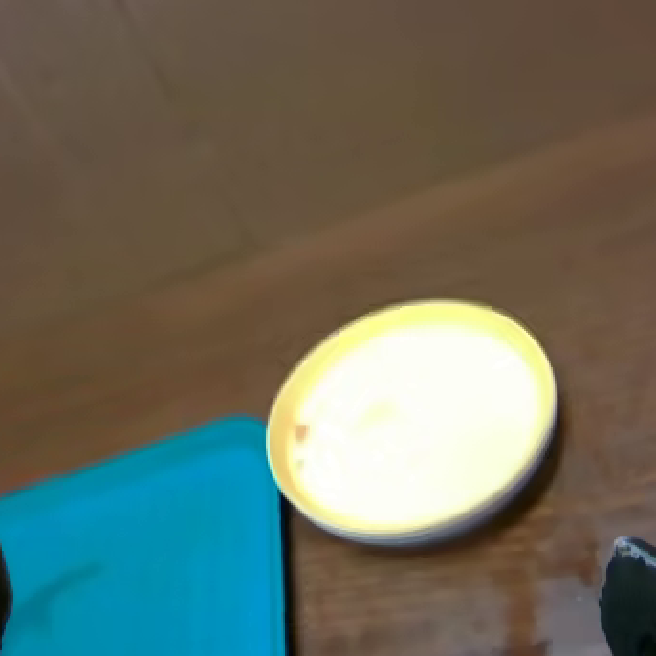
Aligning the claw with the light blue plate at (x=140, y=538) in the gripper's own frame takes 117 mm left and 239 mm down.
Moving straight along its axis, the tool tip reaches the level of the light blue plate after 270 mm.
